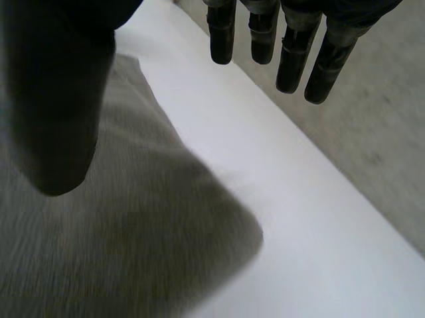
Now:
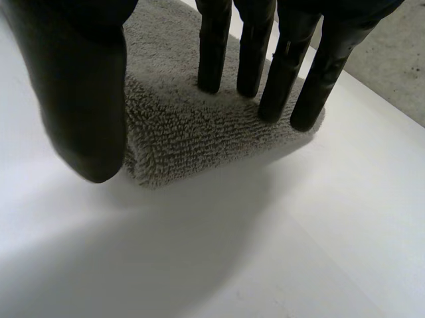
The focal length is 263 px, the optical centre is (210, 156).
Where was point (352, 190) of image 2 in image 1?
out of view
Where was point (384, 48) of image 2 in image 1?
[350, 131]
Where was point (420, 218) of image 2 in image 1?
out of view
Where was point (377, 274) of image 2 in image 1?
out of view
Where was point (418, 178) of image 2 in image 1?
[353, 296]
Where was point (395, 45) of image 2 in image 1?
[360, 130]
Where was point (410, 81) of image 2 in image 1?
[371, 167]
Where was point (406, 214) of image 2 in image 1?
out of view
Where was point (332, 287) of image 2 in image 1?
out of view
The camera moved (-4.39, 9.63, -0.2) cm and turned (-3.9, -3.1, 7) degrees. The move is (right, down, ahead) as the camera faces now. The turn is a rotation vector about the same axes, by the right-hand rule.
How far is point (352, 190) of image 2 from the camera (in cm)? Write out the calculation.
Same point in image 1: out of view, so can't triangulate
Depth ≈ 22.4 cm
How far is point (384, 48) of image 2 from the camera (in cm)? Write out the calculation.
Same point in image 1: (350, 131)
Lens distortion: small
Corrected for the turn = (350, 131) rotated by (3.9, 3.1, -7) degrees = (365, 93)
Disparity in y = 93 − 48 = 45 px
Pixels from centre = 93 − 156 = -63 px
Depth = (focal length × move down − pixels from centre × move ahead) / disparity = (263 × 9.63 − (-63) × (-0.2)) / 45 = (2532.69 − 12.6) / 45 = 2520.09 / 45 = 56.0 cm
